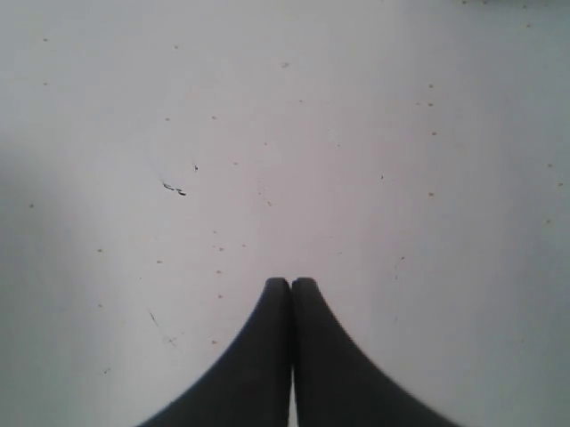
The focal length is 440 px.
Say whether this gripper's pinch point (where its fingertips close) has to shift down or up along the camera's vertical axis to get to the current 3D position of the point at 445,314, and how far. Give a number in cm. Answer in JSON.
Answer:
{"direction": "down", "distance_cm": 3.1}

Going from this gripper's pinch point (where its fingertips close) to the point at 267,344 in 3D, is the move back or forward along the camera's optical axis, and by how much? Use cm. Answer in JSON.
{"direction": "back", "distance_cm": 3.7}

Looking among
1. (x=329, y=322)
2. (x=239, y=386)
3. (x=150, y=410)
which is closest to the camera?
(x=239, y=386)

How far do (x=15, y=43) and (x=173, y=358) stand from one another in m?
0.203

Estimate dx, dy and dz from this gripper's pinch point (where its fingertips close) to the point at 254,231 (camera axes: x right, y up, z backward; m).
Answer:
(-0.018, 0.011, -0.119)

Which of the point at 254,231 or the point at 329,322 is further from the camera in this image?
the point at 254,231

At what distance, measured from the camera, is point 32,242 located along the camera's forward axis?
23.9 cm

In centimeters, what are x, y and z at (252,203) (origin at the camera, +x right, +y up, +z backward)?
(-1.7, -0.5, -24.1)

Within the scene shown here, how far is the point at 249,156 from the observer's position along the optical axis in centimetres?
24.5

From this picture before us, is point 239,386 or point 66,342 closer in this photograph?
point 239,386

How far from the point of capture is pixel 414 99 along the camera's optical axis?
249 mm

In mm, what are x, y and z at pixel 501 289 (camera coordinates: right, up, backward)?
(114, -50, -231)

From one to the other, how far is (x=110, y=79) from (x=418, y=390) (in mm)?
237

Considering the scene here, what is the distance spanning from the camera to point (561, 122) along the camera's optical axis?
0.802 feet

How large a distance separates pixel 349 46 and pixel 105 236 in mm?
174

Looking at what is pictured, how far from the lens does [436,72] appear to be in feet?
0.825

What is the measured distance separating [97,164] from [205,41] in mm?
94

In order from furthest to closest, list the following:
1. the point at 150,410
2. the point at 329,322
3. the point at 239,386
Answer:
the point at 150,410 > the point at 329,322 > the point at 239,386

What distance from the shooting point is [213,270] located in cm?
23.5

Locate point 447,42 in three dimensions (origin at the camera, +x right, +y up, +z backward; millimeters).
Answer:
(94, 87, -254)

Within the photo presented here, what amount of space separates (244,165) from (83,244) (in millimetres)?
97

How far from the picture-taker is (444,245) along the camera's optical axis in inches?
9.27

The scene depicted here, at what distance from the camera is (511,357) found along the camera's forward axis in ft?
0.740

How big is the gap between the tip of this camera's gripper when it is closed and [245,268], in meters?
0.118

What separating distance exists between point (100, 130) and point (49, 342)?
0.117 m

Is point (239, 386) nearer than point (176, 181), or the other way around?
point (239, 386)

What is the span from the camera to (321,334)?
0.281 ft
